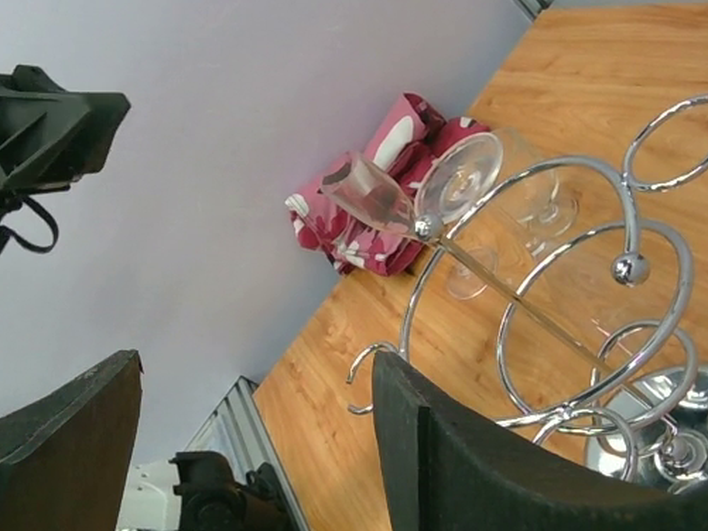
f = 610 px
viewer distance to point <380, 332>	77.5 centimetres
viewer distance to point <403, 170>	85.1 centimetres
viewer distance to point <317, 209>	85.7 centimetres
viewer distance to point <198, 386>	95.7 centimetres
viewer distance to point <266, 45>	81.4 centimetres
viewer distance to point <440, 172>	41.1 centimetres
